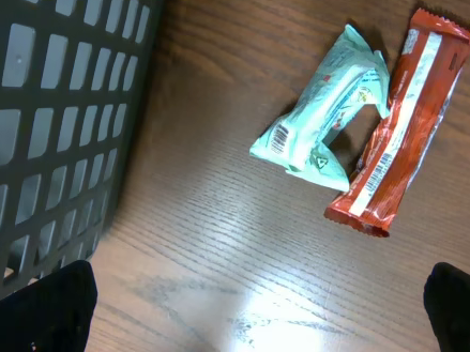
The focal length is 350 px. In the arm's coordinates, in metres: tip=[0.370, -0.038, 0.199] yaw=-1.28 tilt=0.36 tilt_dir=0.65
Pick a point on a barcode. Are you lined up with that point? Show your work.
Barcode: pixel (279, 136)
Spot straight below the gripper: (288, 170)
Error right in the picture ≈ -0.005 m
Error up in the picture ≈ 0.031 m
Picture right, in the arm's axes = (cos(yaw), sin(yaw)) = (cos(-1.28), sin(-1.28)) = (0.287, -0.958)
Picture up, in the arm's axes = (-sin(yaw), cos(yaw)) = (0.958, 0.287)
Move = error right × picture right + error up × picture up = -0.005 × (0.287, -0.958) + 0.031 × (0.958, 0.287) = (0.028, 0.014) m
New position = tip + move = (0.370, -0.038) + (0.028, 0.014) = (0.398, -0.024) m
Length of the move = √(0.028² + 0.014²) = 0.031 m
Lined up (within 0.02 m)? 0.031 ≥ 0.02, so no
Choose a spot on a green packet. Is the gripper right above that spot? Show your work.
Green packet: pixel (348, 83)
Spot straight below the gripper: (288, 170)
Error right in the picture ≈ 0.042 m
Error up in the picture ≈ 0.069 m
Picture right, in the arm's axes = (cos(yaw), sin(yaw)) = (cos(-1.28), sin(-1.28)) = (0.287, -0.958)
Picture up, in the arm's axes = (-sin(yaw), cos(yaw)) = (0.958, 0.287)
Move = error right × picture right + error up × picture up = 0.042 × (0.287, -0.958) + 0.069 × (0.958, 0.287) = (0.078, -0.020) m
New position = tip + move = (0.370, -0.038) + (0.078, -0.020) = (0.448, -0.058) m
Length of the move = √(0.078² + (-0.020)²) = 0.081 m
Lined up (within 0.02 m)? 0.081 ≥ 0.02, so no
